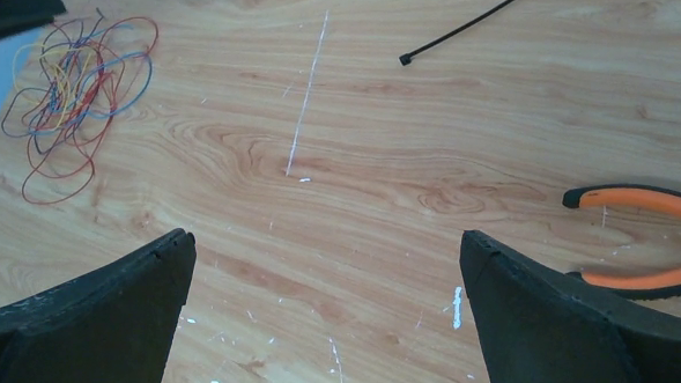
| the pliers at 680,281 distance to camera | 22.4 cm. |
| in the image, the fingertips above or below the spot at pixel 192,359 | Above. |
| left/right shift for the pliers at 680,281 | 18.4 cm right. |
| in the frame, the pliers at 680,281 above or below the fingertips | Below. |
